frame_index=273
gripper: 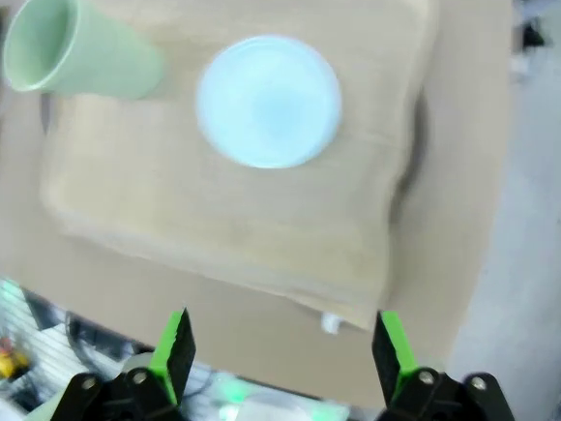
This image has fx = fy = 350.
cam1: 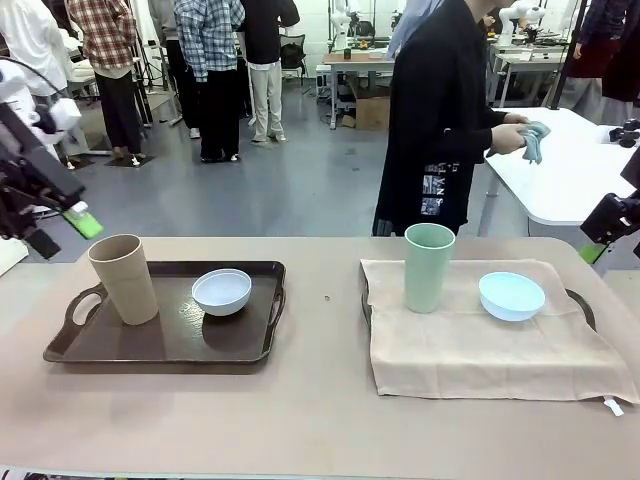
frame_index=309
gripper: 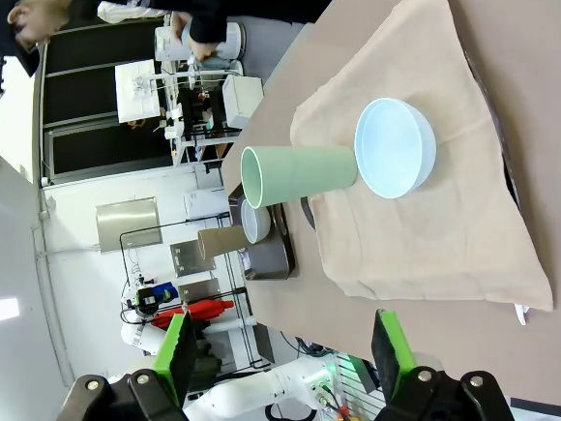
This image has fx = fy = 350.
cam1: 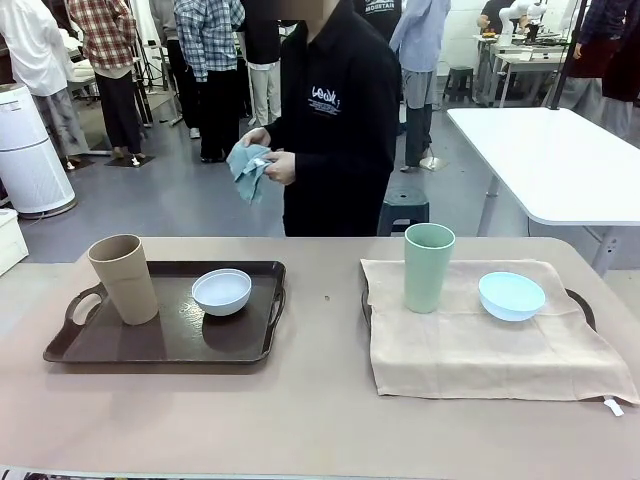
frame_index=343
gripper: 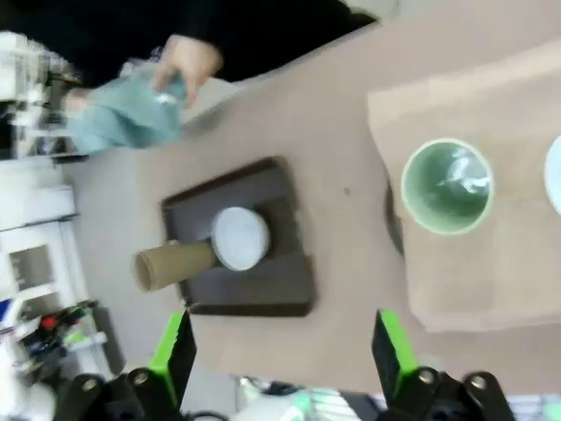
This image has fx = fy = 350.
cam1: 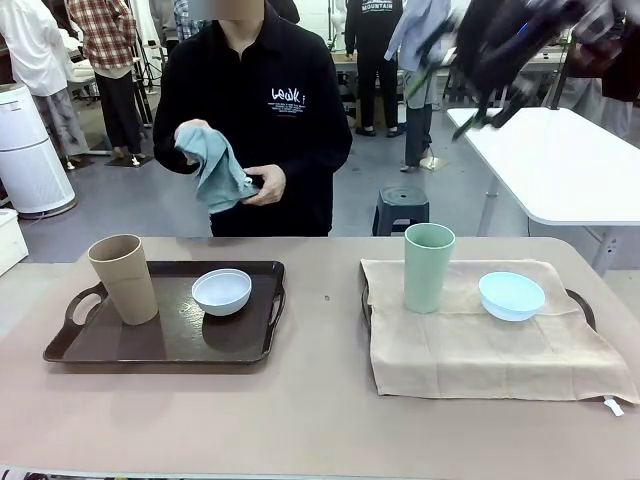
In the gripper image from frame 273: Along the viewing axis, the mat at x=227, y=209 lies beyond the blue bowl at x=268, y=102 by 0.065 metres.
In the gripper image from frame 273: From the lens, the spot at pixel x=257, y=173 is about 0.342 metres away.
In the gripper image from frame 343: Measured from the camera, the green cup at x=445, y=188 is 0.385 metres away.
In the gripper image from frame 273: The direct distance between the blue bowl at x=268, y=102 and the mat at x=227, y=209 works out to 0.119 metres.
